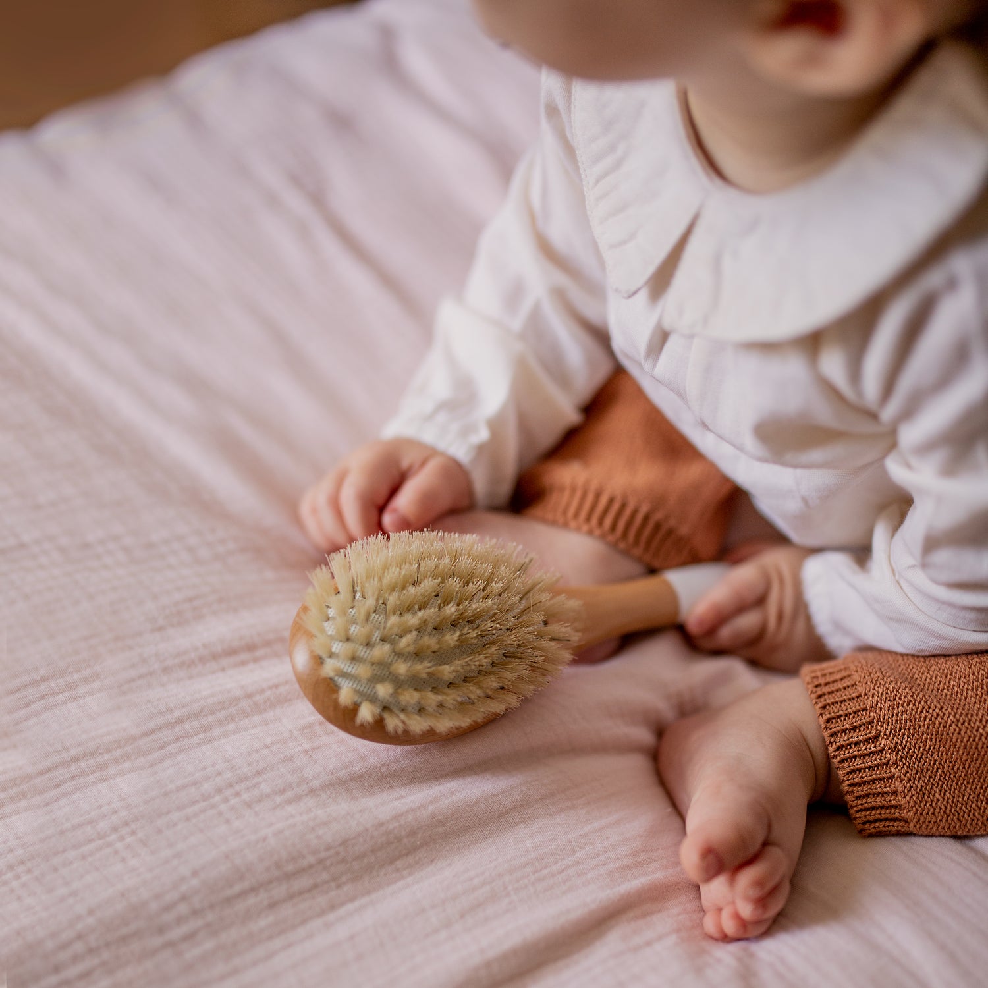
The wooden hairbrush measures 6.6 centimeters across.
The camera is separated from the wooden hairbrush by 49.6 centimeters.
